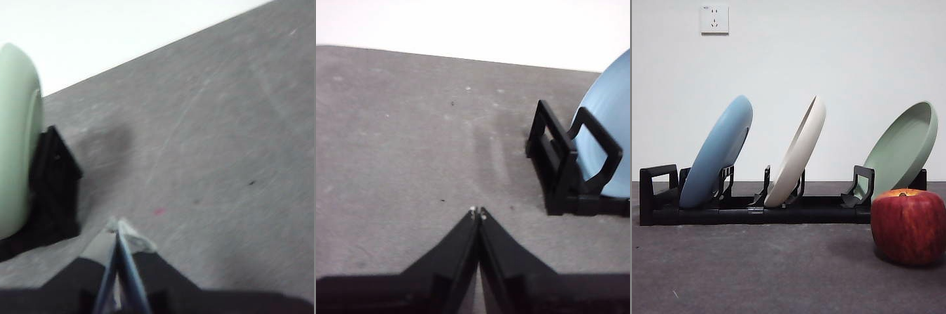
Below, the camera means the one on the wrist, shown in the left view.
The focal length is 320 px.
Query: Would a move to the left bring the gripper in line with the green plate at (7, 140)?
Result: yes
